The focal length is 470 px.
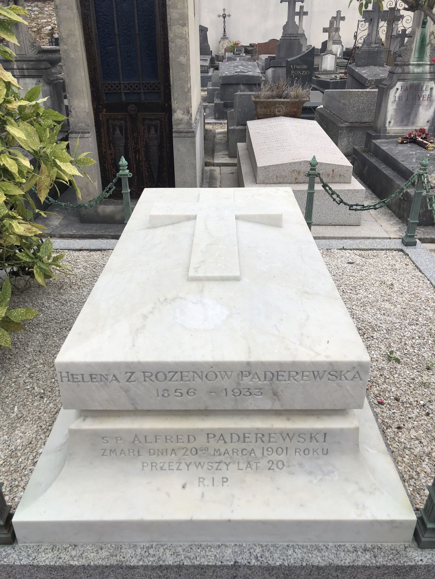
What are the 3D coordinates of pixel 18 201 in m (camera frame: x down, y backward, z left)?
(-0.69, -3.66, 1.56)

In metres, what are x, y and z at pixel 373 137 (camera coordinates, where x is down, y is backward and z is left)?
(-2.83, -8.66, -2.90)

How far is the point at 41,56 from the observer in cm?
808

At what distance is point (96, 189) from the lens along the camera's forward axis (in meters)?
6.61

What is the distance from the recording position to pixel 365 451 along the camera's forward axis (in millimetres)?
2406

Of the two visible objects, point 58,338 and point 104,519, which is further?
point 58,338

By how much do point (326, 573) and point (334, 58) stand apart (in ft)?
62.8

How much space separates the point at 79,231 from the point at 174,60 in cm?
253

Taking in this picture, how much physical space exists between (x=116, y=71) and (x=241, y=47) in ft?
66.1

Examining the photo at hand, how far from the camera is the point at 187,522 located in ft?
6.95

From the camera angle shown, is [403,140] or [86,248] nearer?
[86,248]

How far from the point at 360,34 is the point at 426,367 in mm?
29406

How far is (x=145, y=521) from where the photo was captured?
212 centimetres

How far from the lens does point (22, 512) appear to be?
7.10 ft

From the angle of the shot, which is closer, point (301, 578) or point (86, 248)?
point (301, 578)

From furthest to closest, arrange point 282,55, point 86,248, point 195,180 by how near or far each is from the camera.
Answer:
point 282,55
point 195,180
point 86,248

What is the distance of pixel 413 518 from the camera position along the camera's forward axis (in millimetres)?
2123

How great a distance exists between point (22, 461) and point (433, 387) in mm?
2743

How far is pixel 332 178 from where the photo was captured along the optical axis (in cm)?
657

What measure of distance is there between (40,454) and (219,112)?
10755 millimetres

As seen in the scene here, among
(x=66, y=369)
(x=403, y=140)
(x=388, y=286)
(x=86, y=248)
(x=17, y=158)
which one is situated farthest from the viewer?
(x=403, y=140)

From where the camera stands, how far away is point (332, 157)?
21.9 ft

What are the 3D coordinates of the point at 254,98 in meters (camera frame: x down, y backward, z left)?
(-3.43, -8.38, -0.66)
